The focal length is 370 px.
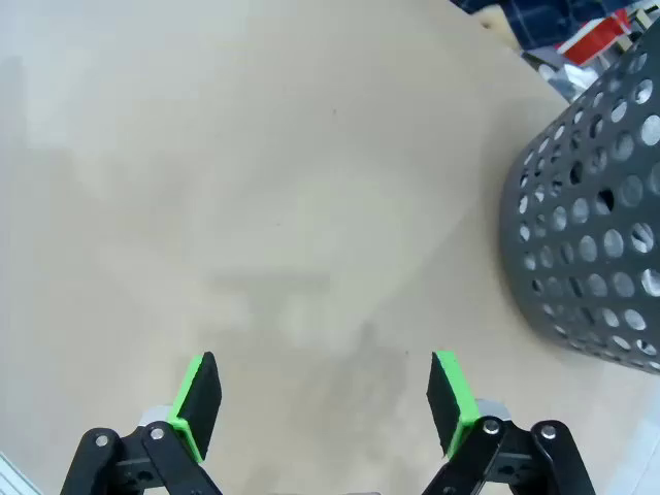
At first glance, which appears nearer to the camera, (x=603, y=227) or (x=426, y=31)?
(x=603, y=227)

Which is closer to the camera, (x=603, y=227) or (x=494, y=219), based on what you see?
(x=603, y=227)

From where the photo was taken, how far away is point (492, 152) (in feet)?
0.96

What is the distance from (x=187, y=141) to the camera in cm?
24.7

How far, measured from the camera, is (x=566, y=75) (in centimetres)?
126.4

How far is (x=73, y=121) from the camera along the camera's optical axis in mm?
232

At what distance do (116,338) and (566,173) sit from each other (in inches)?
12.08

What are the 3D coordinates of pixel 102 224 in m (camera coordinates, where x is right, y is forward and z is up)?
(-0.159, 0.229, 0.024)

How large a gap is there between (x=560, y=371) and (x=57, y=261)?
1.376 feet

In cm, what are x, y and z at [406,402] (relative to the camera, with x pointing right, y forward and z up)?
(5.6, 25.4, -10.4)

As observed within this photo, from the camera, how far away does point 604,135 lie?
0.503 feet

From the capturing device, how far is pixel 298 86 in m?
0.27

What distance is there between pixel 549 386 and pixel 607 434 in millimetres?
127

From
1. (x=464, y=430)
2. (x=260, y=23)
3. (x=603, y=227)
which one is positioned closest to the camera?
(x=464, y=430)

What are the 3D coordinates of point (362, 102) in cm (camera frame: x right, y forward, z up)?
(2.6, 27.5, 12.2)

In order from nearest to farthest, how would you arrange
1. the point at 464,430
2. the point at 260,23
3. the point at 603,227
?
the point at 464,430
the point at 603,227
the point at 260,23

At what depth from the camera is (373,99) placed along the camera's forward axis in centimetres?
27.8

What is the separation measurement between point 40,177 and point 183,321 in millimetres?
162

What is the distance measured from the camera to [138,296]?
0.751ft

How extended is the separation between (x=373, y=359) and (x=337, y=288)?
56 mm

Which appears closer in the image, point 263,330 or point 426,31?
point 263,330

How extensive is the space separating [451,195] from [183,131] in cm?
20.8

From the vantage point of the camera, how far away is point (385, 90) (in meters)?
0.28
